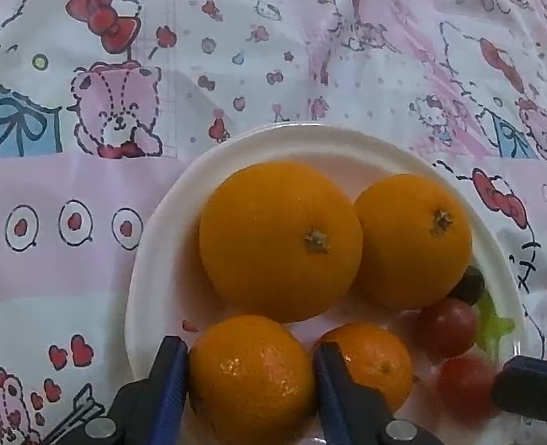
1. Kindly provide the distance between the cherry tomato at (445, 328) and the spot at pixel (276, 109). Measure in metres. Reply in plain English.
~0.135 meters
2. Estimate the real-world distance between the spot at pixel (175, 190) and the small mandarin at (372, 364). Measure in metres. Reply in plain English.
Somewhere around 0.101 meters.
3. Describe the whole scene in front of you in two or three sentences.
A pale round plate holding several orange citrus fruits and some small red round items sits on a white and pink cloth printed with cartoon bears, hearts and cherries. Dark gripper fingers reach in from the bottom edge, on either side of one of the orange fruits. A bit of something green and a small dark round item are also at the right side of the plate.
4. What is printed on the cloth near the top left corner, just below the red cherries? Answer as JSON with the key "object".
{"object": "a pink cartoon bear"}
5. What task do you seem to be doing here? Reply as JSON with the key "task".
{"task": "gripping a piece of round fruit at the plate, either to pick it up or to put it down"}
